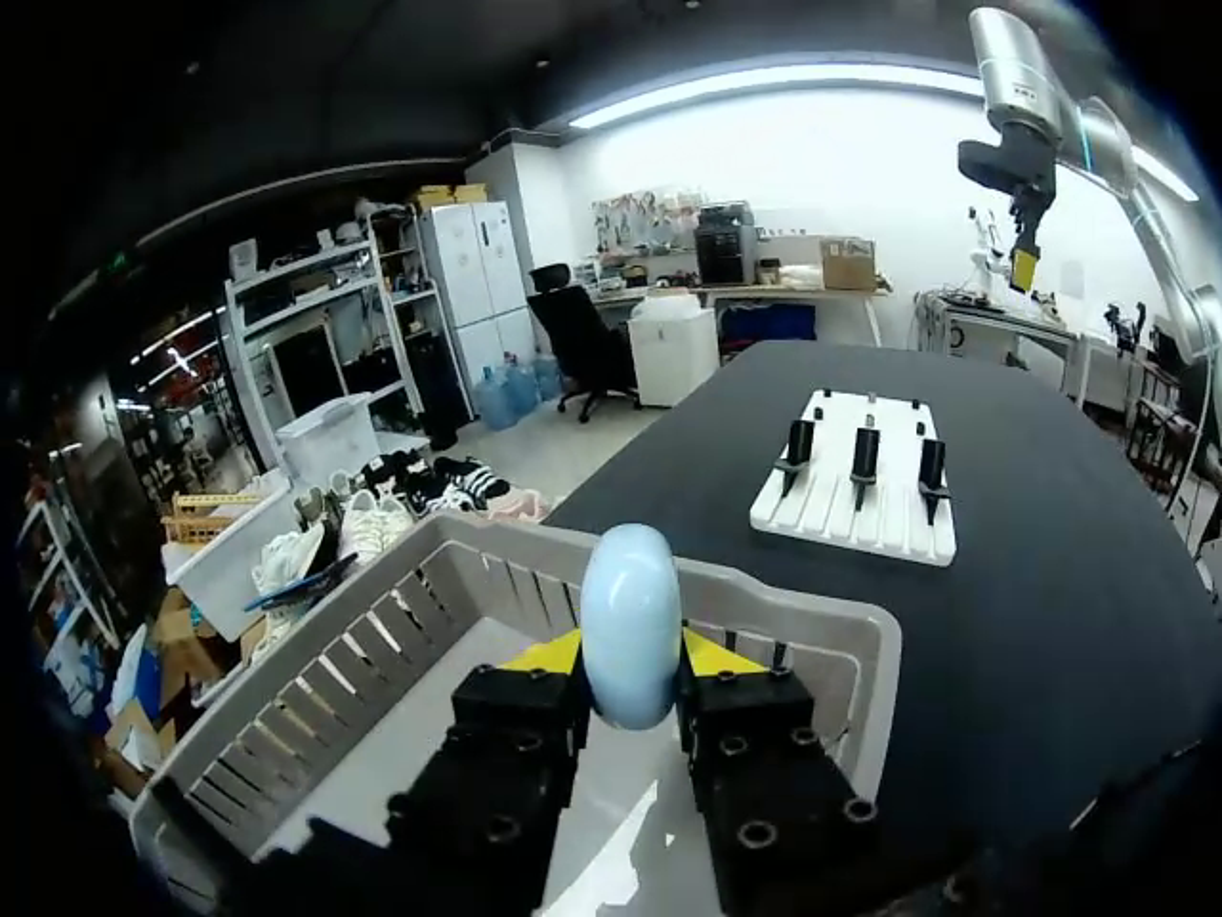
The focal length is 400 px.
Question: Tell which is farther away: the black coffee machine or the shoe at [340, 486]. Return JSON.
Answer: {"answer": "black coffee machine"}

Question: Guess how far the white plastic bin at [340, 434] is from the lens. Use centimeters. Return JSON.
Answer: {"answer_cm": 98.0}

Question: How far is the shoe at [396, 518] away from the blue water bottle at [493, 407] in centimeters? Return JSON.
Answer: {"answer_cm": 225.0}

